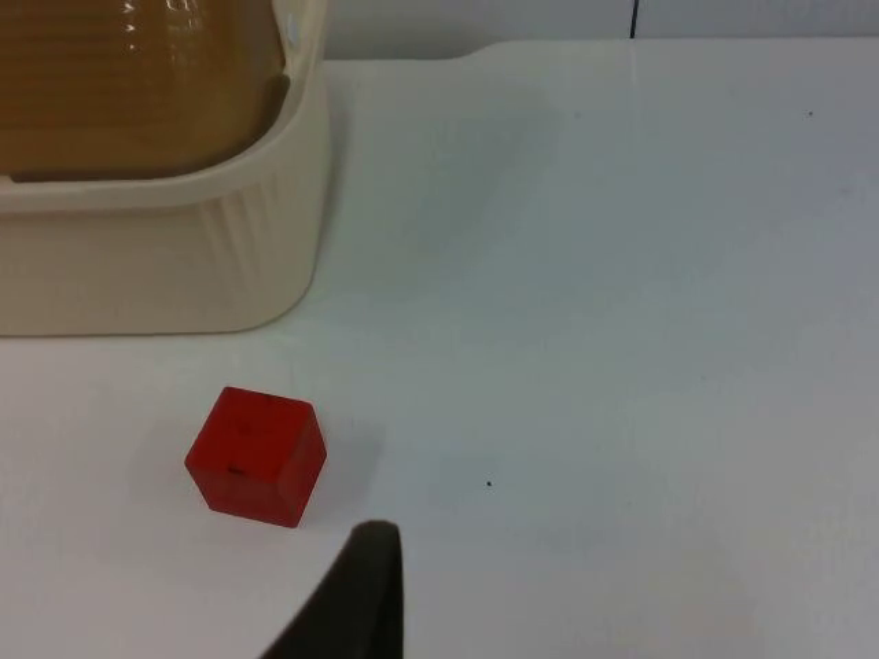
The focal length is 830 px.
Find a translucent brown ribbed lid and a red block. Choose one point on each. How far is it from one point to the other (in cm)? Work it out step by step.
Translucent brown ribbed lid: pixel (120, 88), depth ≈ 41.2 cm
Red block: pixel (257, 453), depth ≈ 42.0 cm
Difference in the image plane ≈ 19.1 cm
Depth difference = 42.0 - 41.2 = 0.8 cm
Distance = √(difference in the image plane² + depth difference²) = √(19.1² + 0.8²) = 19.1 cm
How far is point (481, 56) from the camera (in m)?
0.738
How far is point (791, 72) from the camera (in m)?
0.695
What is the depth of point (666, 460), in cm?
46.2
